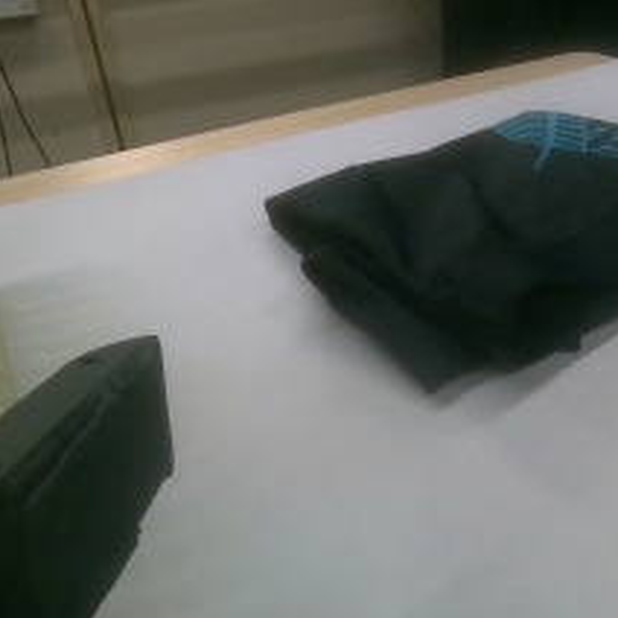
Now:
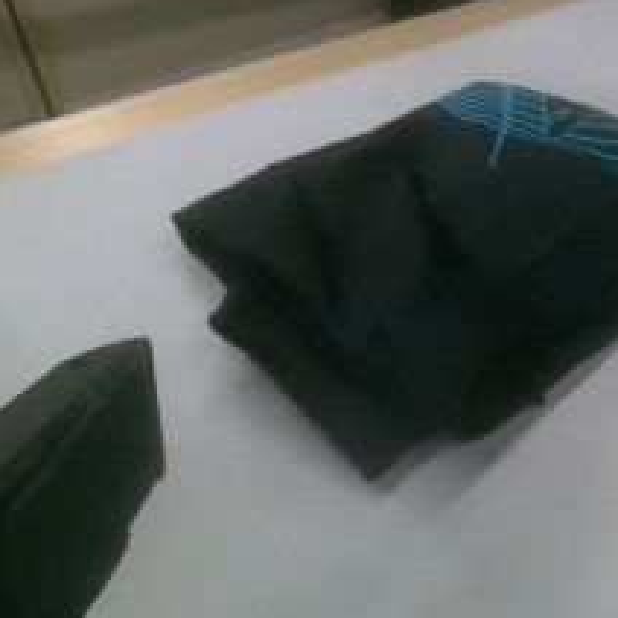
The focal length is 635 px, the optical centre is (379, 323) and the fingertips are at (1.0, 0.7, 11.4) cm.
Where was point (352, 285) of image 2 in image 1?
[419, 245]
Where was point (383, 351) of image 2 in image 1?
[446, 284]
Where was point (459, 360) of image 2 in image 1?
[509, 291]
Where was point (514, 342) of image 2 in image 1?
[555, 283]
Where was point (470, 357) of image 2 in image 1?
[519, 290]
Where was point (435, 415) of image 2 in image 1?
[488, 336]
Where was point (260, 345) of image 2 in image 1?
[344, 283]
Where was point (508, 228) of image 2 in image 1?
[551, 213]
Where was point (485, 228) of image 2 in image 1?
[531, 213]
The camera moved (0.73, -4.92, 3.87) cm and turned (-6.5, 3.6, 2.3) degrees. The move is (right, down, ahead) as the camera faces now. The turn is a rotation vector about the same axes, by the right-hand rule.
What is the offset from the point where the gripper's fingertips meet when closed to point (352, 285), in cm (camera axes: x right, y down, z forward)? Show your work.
In image 1: (419, 245)
Lens distortion: small
Corrected for the turn = (419, 245) rotated by (6.5, -3.6, -2.3) degrees = (375, 170)
Disparity in y = 170 - 285 = -115 px
Pixels from centre = 170 - 323 = -153 px
Depth = (focal length · move down - pixels from centre · move ahead) / disparity = (635 · (-4.92) - (-153) · 3.87) / (-115) = (-3124.2 - (-592.11)) / (-115) = -2532.09 / (-115) = 22.0 cm
Right of the camera = (x - centre x) · depth / focal length = (352 - 379) · 22.0 / 635 = -0.9 cm
Down from the camera = (y - centre y) · depth / focal length = (285 - 323) · 22.0 / 635 = -1.3 cm
Offset = (right, down, depth) - fingertips = (-0.9, -1.3, 22.0) - (1.0, 0.7, 11.4) = (-1.9, -2.0, 10.6) cm
If I closed now, would that point be between the fingertips? no
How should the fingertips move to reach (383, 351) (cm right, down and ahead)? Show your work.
In image 1: (446, 284)
Lens distortion: small
Corrected for the turn = (446, 284) rotated by (6.5, -3.6, -2.3) degrees = (403, 209)
Disparity in y = 209 - 351 = -142 px
Pixels from centre = 209 - 323 = -114 px
Depth = (focal length · move down - pixels from centre · move ahead) / disparity = (635 · (-4.92) - (-114) · 3.87) / (-142) = (-3124.2 - (-441.18)) / (-142) = -2683.02 / (-142) = 18.9 cm
Right of the camera = (x - centre x) · depth / focal length = (383 - 379) · 18.9 / 635 = 0.1 cm
Down from the camera = (y - centre y) · depth / focal length = (351 - 323) · 18.9 / 635 = 0.8 cm
Offset = (right, down, depth) - fingertips = (0.1, 0.8, 18.9) - (1.0, 0.7, 11.4) = (-0.9, 0.1, 7.5) cm
If I closed now, would that point be between the fingertips? no
